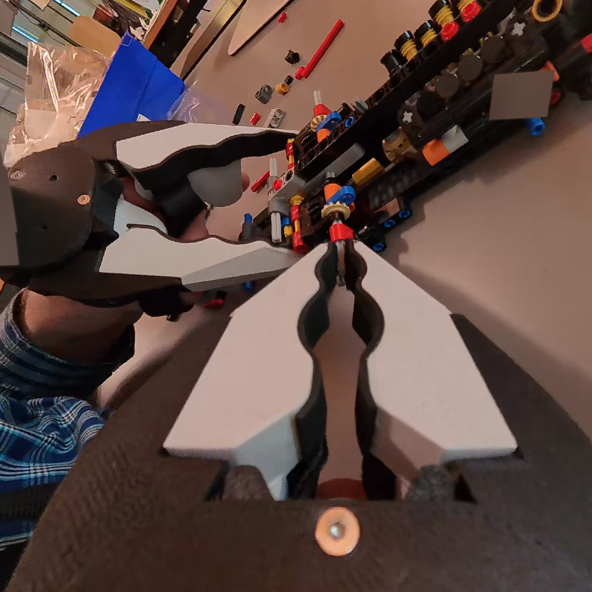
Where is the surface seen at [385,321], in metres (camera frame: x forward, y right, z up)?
(0.091, 0.023, -0.006)

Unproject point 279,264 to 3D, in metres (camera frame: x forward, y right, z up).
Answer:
(0.181, -0.006, 0.016)

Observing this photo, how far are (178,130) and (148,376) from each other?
0.206 meters

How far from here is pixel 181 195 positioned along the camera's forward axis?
22.6 centimetres

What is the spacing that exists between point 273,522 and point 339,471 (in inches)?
3.89

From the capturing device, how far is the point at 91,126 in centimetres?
54.3

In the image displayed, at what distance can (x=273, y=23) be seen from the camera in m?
0.397

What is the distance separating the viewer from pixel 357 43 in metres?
0.237

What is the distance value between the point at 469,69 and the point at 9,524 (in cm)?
26.8

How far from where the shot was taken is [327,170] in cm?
16.5

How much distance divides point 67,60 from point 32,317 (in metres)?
0.553

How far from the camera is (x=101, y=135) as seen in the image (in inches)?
8.44

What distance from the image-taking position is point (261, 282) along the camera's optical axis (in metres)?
0.235

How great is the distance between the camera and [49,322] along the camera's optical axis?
0.836ft

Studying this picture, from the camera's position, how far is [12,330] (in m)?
0.260

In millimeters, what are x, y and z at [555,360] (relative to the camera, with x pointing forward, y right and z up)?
(95, 74, -18)

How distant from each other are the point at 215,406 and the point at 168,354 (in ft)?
0.831
